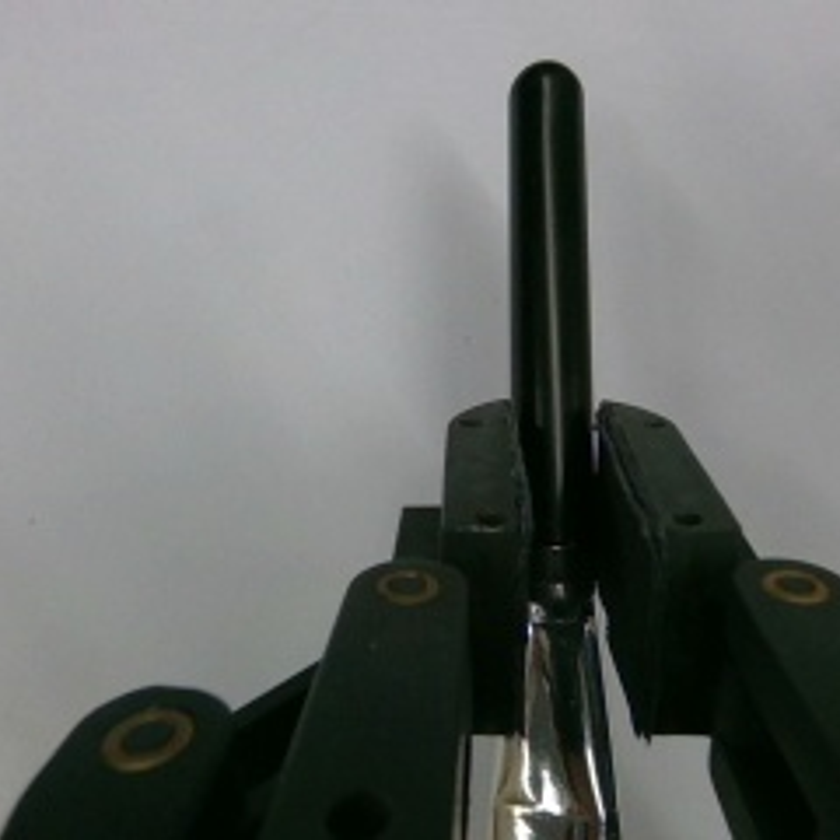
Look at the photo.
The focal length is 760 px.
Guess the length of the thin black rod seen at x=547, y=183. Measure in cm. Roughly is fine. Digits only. 6
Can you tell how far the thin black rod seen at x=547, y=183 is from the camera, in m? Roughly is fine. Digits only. 0.09
